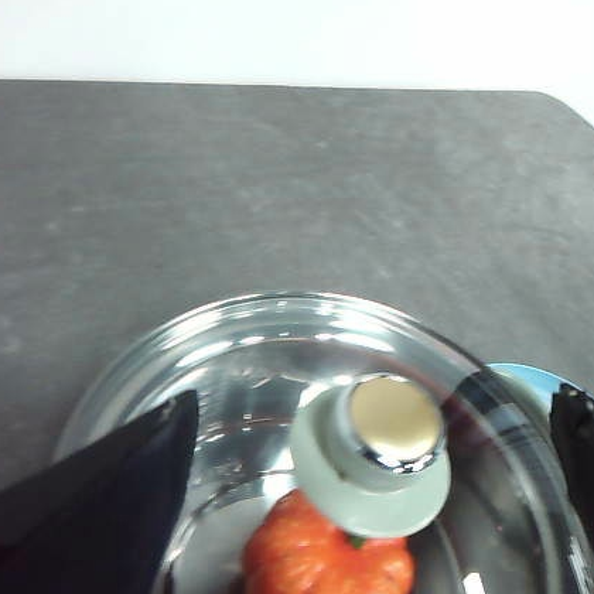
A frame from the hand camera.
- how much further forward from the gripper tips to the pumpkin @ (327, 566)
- Estimated 100 mm.
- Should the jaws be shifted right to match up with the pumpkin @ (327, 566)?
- no
